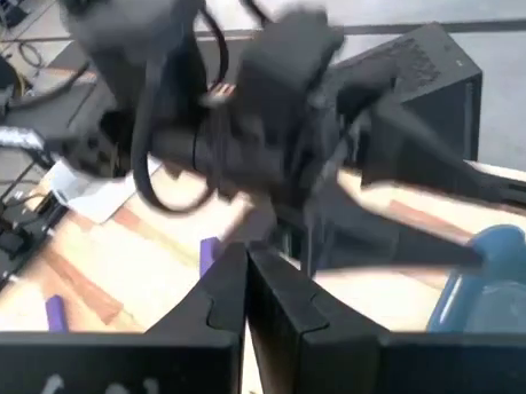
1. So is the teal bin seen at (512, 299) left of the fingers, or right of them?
right
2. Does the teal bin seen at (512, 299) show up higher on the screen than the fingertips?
no
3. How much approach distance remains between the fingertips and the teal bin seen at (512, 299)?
6.9 in
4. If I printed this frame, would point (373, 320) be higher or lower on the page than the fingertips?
lower
